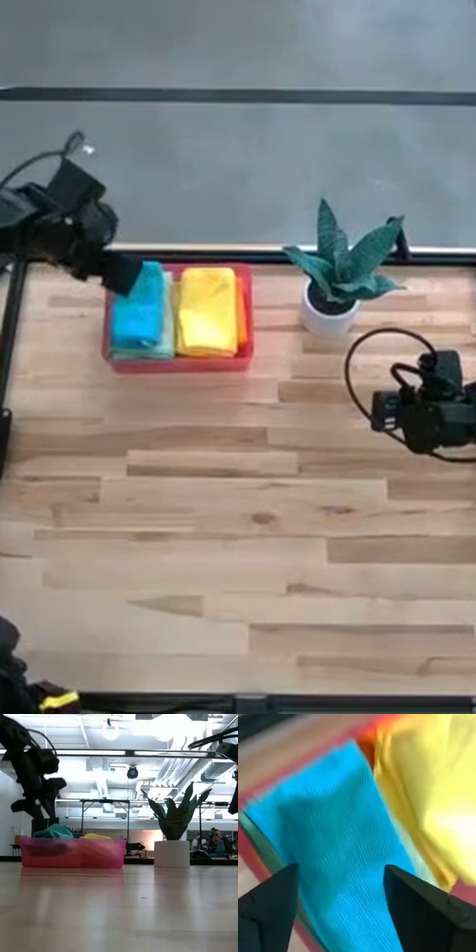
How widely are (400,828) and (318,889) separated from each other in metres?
0.082

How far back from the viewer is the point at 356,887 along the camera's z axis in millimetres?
163

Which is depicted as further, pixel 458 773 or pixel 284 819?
pixel 458 773

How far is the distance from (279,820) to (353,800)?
0.051 metres

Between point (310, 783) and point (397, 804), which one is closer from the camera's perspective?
point (310, 783)

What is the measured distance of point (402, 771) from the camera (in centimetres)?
18.7

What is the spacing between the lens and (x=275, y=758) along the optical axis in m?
0.203

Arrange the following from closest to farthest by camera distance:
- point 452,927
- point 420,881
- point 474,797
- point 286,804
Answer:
point 452,927, point 420,881, point 286,804, point 474,797

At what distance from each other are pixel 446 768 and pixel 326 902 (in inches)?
5.72

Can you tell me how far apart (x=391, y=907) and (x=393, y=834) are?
0.255 feet

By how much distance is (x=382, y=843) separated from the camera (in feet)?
0.540

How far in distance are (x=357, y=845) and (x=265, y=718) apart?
0.457 ft

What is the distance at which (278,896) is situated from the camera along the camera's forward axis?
0.070 m

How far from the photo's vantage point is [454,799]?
0.683 feet

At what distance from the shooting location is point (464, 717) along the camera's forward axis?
223 millimetres

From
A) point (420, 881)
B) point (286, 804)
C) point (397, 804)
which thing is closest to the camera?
point (420, 881)

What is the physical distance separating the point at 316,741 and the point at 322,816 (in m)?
0.105

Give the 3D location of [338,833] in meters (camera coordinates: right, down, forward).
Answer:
(-0.012, 0.000, 0.154)

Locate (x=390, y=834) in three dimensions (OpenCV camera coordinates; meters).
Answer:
(0.022, 0.001, 0.167)

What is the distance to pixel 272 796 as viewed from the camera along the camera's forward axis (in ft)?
0.446

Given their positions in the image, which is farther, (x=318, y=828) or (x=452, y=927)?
(x=318, y=828)

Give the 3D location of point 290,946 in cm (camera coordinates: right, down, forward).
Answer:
(-6.2, 10.6, 20.8)

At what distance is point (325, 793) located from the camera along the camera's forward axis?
150 mm
